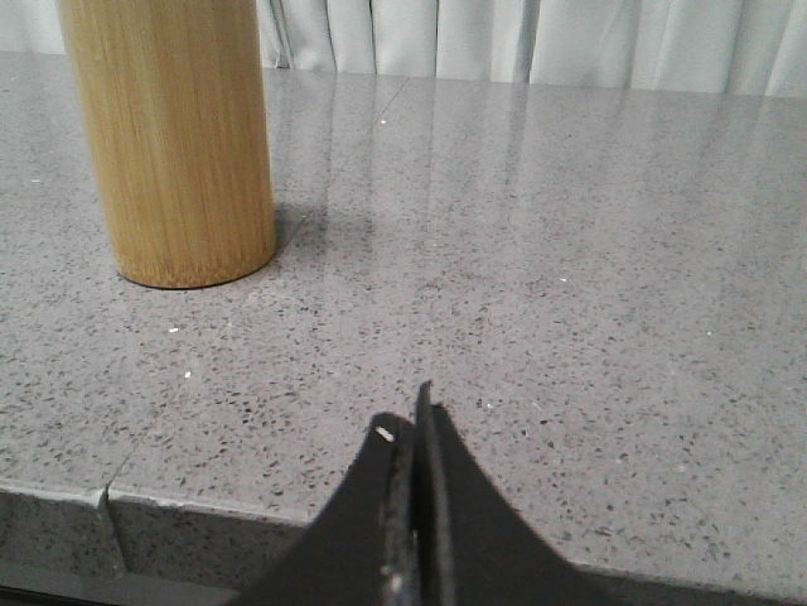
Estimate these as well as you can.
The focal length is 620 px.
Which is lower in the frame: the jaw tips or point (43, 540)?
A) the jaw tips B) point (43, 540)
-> B
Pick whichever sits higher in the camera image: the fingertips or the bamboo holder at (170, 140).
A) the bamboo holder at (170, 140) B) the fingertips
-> A
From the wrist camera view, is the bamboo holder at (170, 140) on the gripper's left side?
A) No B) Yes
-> B
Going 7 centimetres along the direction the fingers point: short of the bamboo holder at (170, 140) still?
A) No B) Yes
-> B
